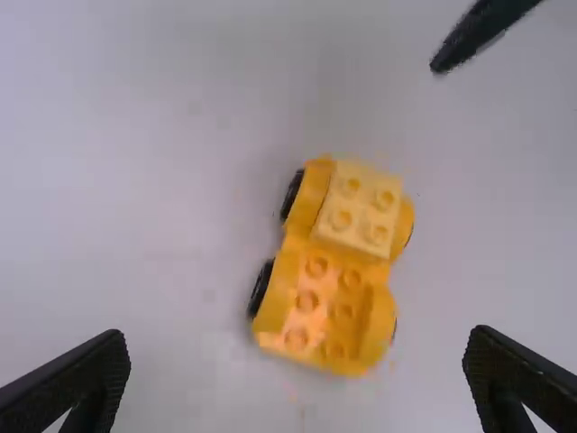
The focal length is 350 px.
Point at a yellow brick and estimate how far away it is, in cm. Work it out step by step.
Position in the image: (357, 216)
Endpoints: (325, 197), (397, 219)
Span in the image = √((397 − 325)² + (219 − 197)²) = 75 px
Actual span ≈ 3.2 cm
Depth = focal length × actual span / span in the image = 350 × 3.2 / 75 = 14.9 cm
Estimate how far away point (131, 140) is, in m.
0.175
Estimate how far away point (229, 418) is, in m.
0.146
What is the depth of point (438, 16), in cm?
26.5
